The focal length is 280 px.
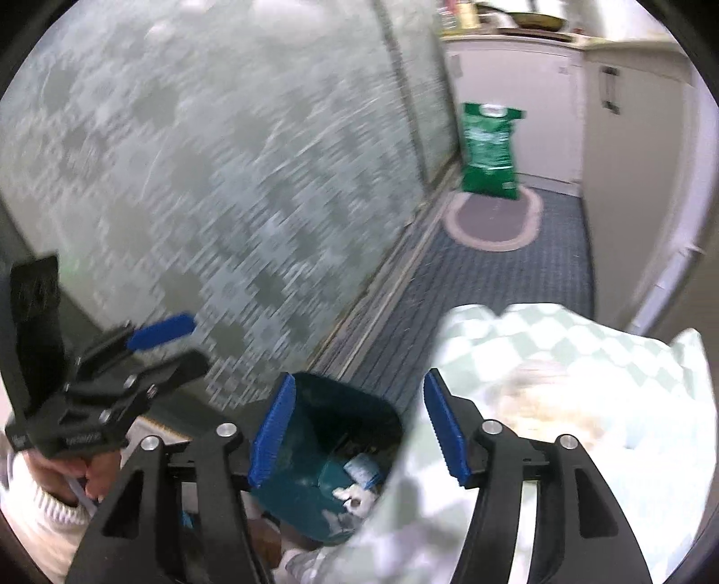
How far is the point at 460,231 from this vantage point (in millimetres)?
960

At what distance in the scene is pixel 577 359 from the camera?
0.507ft

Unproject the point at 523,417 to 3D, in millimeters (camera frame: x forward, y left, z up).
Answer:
(144, -106, -74)

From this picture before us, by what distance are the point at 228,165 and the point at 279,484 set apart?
54.6 centimetres

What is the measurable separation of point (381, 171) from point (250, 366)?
545mm

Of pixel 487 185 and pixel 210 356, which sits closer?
pixel 210 356

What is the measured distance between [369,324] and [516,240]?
2.017 feet

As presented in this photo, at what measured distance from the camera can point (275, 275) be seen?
0.460 m

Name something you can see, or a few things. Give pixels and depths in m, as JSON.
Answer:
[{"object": "white wad", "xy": [552, 404], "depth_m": 0.133}, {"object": "checked cloth", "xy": [584, 341], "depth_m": 0.167}]

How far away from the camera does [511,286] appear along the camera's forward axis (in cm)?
74.6

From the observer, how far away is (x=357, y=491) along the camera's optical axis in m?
0.498

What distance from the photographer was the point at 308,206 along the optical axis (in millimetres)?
481

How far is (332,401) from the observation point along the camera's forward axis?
48.5 centimetres

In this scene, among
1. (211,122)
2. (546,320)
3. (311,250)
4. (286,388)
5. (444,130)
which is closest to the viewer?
(286,388)

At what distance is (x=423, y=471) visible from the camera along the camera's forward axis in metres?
0.142

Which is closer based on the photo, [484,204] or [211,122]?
[211,122]

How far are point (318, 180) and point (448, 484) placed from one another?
0.507m

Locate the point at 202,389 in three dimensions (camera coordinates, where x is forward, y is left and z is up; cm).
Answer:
(37.9, 25.3, -14.0)
